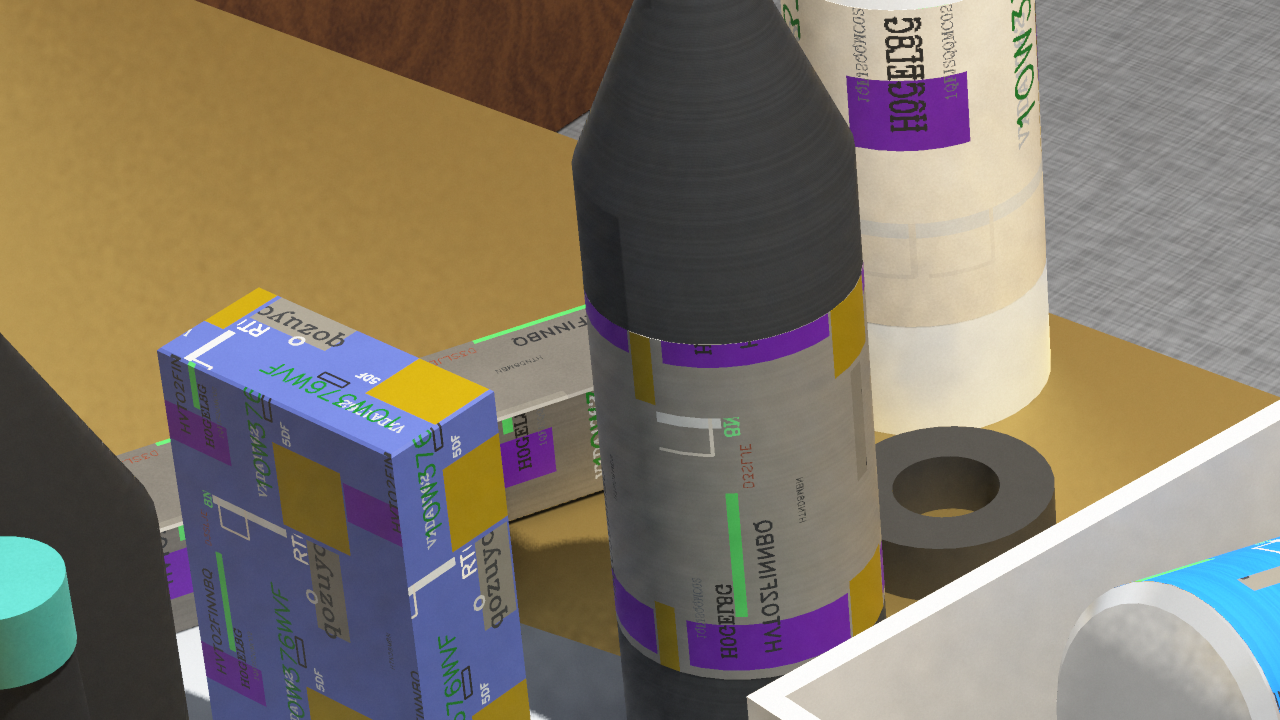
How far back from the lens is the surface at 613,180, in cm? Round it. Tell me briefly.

About 140 centimeters.

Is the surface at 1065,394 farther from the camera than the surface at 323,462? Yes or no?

yes

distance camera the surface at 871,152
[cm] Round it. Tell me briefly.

It's 159 centimeters away.

